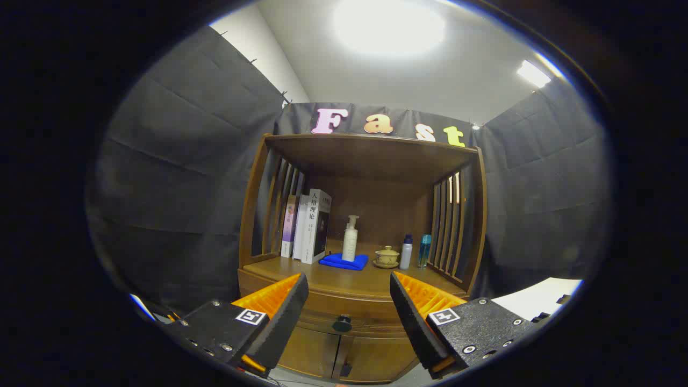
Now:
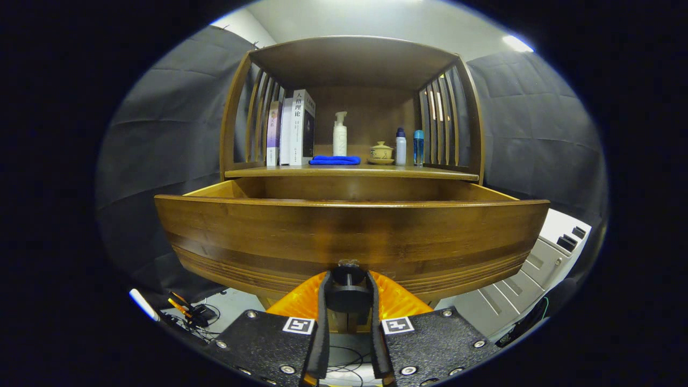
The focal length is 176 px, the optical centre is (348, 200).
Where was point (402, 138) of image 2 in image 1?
[408, 245]
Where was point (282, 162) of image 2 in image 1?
[295, 257]
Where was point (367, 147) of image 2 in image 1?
[376, 248]
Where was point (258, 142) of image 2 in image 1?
[275, 231]
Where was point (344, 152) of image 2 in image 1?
[352, 255]
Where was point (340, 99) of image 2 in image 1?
[356, 195]
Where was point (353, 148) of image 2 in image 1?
[363, 247]
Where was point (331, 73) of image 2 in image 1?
[349, 169]
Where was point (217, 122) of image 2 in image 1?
[241, 185]
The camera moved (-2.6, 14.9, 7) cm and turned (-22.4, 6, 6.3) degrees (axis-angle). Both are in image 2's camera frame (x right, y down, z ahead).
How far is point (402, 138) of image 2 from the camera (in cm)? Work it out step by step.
In image 1: (408, 245)
Lens distortion: too large to triangulate
Depth by eye ≈ 50.3 cm
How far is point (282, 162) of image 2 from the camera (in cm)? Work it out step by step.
In image 1: (295, 257)
Lens distortion: too large to triangulate
Depth by eye ≈ 48.3 cm
